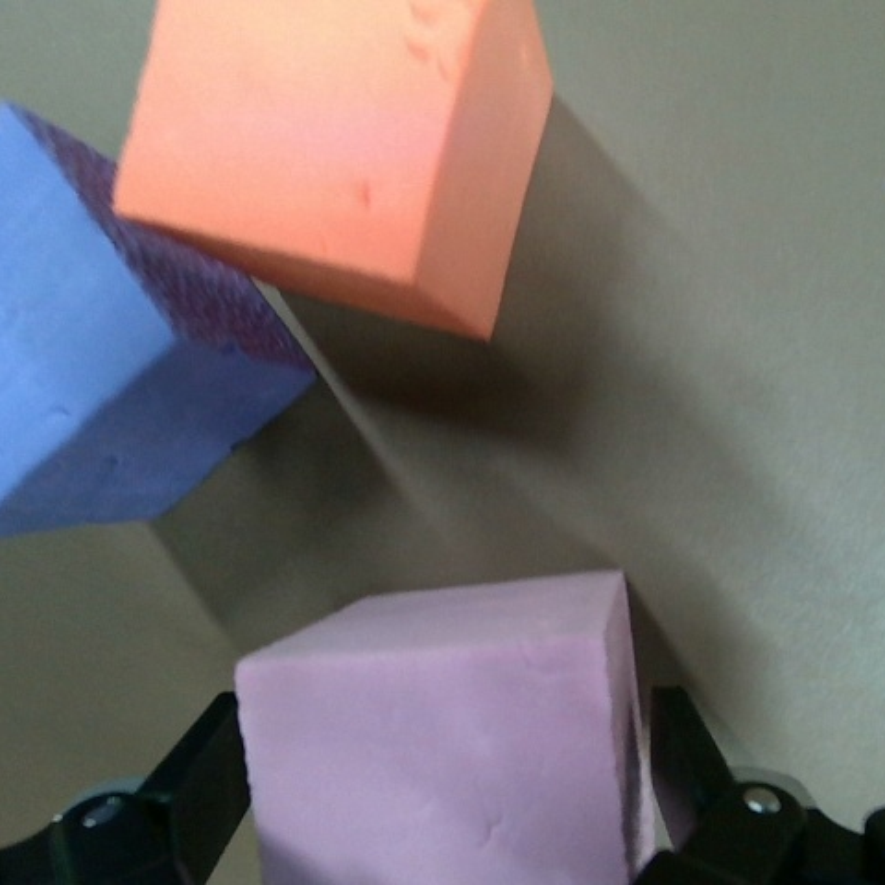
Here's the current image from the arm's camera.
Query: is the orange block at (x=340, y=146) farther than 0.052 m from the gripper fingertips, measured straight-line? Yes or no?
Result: yes
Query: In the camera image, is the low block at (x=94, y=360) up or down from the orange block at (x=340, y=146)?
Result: down
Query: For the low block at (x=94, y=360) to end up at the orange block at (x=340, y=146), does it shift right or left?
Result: right
